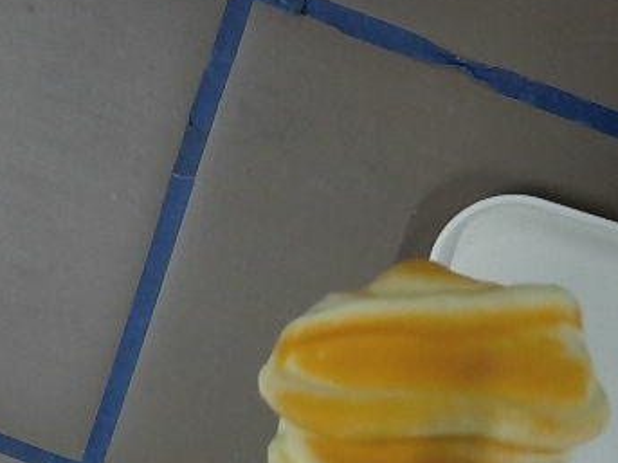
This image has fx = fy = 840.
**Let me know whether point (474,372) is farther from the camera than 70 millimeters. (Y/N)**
Y

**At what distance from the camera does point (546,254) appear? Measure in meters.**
Approximately 0.35 meters.

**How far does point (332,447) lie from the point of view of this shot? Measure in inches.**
Point (332,447) sits about 6 inches away.

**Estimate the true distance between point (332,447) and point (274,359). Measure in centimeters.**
2 centimeters

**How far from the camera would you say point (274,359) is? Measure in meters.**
The depth is 0.16 meters.

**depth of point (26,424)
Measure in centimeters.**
That's 40 centimeters.

